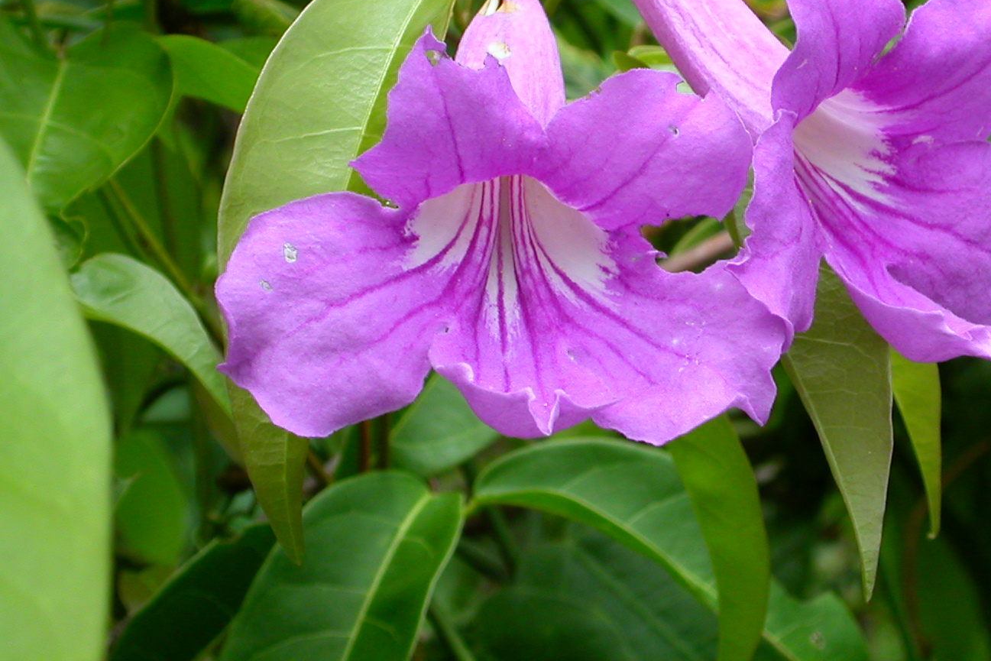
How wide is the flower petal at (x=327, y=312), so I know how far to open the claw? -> Approx. 2.5cm.
